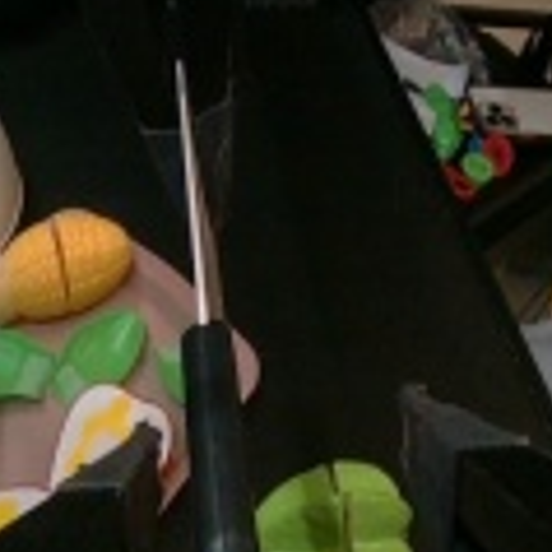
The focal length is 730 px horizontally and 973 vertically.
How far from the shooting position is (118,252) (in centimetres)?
37.6

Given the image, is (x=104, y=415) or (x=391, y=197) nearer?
(x=104, y=415)

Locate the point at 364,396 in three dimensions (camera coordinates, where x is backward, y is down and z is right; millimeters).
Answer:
(-373, 47, 45)

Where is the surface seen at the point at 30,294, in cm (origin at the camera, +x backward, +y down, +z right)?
(-35.8, 0.7, -12.1)

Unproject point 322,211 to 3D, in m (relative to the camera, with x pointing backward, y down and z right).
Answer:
(-0.447, -0.029, 0.028)

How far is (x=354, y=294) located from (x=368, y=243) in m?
0.035

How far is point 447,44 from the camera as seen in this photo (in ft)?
2.864

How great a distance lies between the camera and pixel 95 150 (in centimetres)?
45.5

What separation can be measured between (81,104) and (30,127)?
0.118 ft

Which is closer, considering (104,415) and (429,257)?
(104,415)

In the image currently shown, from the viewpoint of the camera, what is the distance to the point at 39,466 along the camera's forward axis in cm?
32.4

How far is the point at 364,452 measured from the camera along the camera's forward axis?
353 mm

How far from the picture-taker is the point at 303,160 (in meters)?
0.473

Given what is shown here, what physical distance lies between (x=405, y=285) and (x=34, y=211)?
216 mm

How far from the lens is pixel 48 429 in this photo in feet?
1.099

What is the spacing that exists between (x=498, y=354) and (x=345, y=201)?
118 millimetres

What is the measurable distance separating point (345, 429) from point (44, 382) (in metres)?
0.147

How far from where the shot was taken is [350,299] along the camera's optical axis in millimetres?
410

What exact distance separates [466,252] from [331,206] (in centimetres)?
8.4

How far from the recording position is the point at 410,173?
1.564ft
